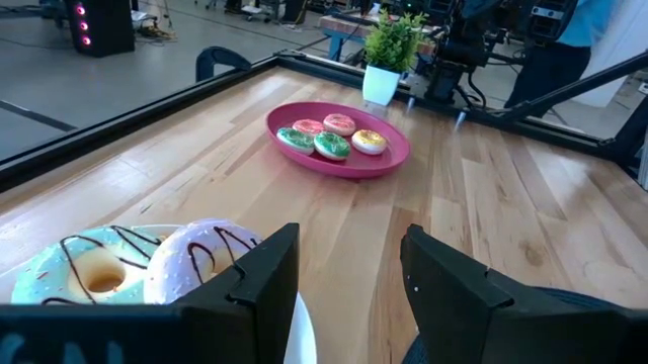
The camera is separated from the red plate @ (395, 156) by 45.3 cm.
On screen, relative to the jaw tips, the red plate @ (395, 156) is higher.
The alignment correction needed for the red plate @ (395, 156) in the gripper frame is 8.3 cm right and 6.1 cm down.
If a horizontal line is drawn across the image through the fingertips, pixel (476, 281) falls below it.
